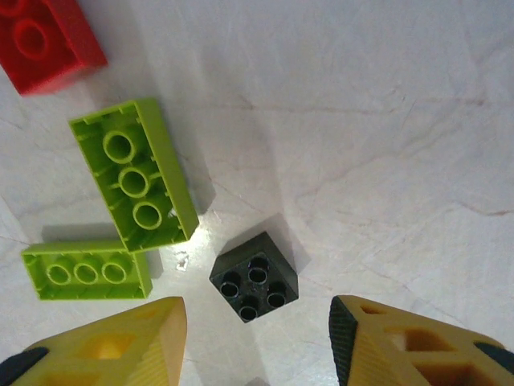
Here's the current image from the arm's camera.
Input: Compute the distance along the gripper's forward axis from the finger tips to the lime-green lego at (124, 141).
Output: 6.5 centimetres from the fingertips.
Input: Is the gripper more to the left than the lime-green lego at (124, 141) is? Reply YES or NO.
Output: NO
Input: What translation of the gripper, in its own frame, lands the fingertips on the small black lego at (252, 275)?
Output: It's 0.2 centimetres left, 2.6 centimetres down and 4.7 centimetres forward in the gripper's frame.
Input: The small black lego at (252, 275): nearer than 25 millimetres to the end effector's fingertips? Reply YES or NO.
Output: NO
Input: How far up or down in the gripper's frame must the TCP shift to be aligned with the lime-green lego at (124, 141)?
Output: For the arm to point straight at the lime-green lego at (124, 141), its up/down shift in gripper coordinates is 3.3 centimetres up.
